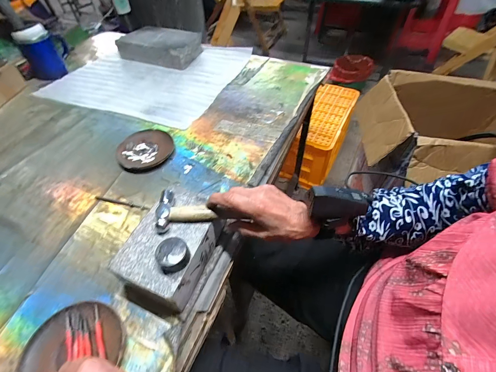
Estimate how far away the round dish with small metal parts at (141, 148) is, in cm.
52.3
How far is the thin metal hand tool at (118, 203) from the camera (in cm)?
44.1
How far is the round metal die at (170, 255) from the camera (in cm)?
30.6
